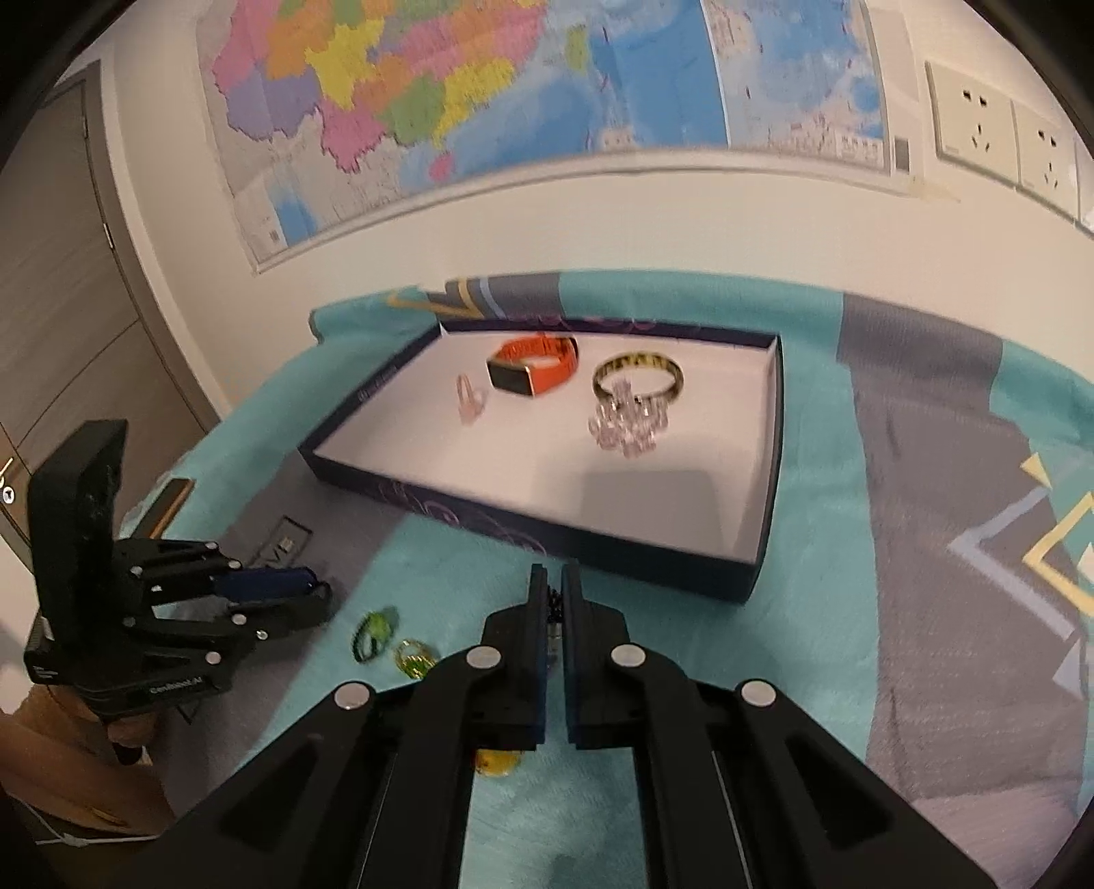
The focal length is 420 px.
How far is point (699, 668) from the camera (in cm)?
14.4
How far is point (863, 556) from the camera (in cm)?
15.5
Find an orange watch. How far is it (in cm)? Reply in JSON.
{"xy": [511, 371], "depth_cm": 28.8}
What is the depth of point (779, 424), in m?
0.187
